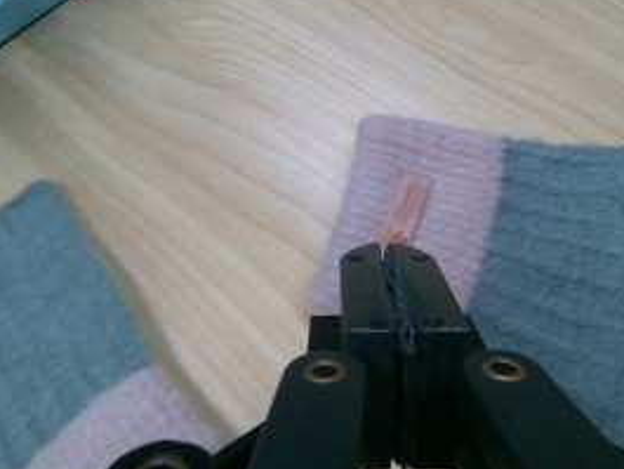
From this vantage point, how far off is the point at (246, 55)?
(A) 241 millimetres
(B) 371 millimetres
A
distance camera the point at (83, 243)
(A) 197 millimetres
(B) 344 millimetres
A
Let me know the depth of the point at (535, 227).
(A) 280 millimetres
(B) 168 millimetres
B
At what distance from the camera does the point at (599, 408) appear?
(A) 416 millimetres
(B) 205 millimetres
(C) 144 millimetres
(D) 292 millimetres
C
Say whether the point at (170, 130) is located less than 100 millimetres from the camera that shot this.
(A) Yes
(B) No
B
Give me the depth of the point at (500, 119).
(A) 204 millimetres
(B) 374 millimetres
A
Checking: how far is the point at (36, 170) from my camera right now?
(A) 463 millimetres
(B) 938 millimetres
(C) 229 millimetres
C
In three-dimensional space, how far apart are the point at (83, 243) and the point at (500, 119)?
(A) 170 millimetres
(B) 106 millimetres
A
